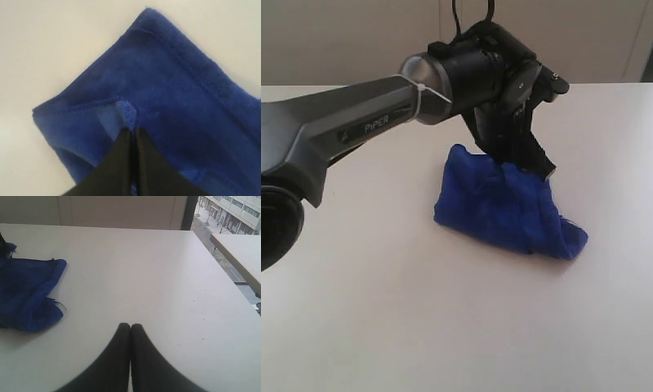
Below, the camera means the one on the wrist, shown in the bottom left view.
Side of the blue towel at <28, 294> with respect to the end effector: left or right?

Left

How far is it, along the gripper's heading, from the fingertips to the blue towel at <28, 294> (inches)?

About 10 in

